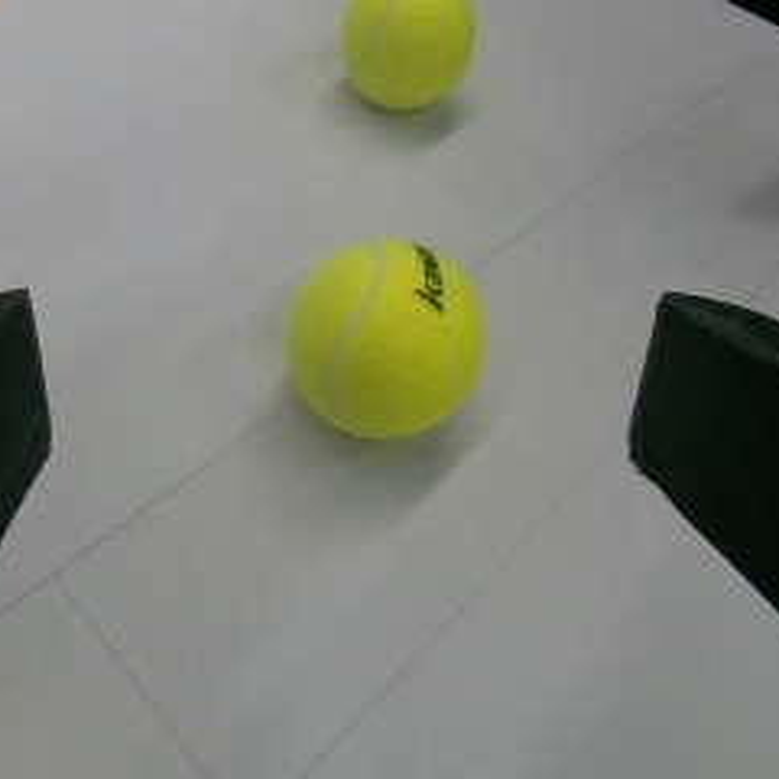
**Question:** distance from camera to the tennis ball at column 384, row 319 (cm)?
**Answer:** 21 cm, roughly.

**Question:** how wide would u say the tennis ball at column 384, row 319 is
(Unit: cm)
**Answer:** Best guess: 6 cm.

